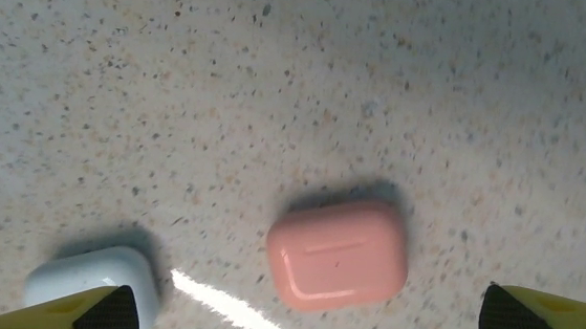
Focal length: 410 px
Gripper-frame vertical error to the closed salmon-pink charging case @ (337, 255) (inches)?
down 1.6 inches

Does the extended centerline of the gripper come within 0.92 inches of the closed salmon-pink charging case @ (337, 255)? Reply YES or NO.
NO

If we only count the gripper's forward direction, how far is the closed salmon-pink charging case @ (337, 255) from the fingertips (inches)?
2.7 inches

